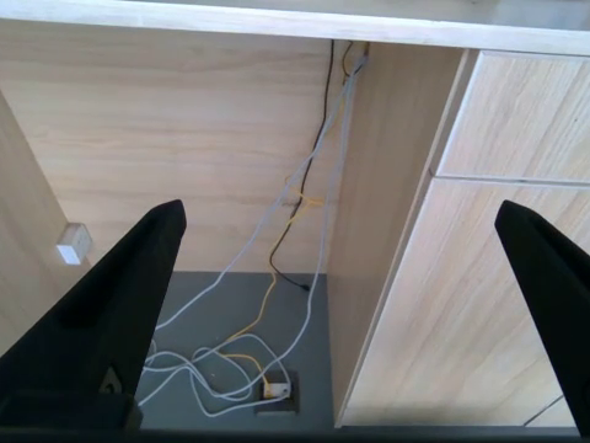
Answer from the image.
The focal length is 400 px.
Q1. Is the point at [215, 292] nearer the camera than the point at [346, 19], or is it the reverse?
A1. The point at [346, 19]

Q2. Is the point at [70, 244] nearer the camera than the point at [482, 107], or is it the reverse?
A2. The point at [482, 107]

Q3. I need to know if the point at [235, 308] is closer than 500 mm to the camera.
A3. No

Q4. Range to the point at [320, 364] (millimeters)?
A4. Approximately 1136 mm

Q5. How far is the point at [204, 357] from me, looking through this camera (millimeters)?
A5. Approximately 1151 mm

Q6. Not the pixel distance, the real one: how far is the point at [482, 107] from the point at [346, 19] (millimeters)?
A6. Approximately 140 mm

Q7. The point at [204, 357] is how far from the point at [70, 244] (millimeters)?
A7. Approximately 467 mm

